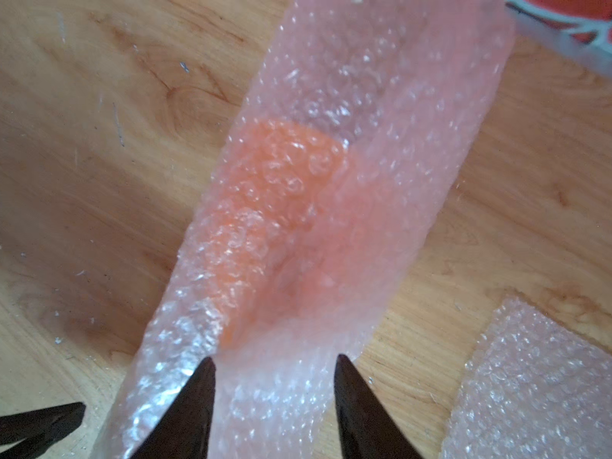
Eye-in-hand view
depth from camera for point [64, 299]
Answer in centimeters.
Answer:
16.9 centimeters
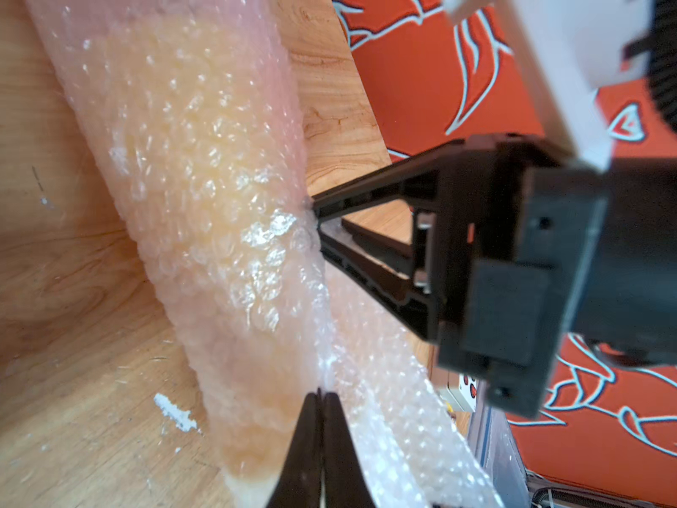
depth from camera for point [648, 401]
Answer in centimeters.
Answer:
45.7 centimeters
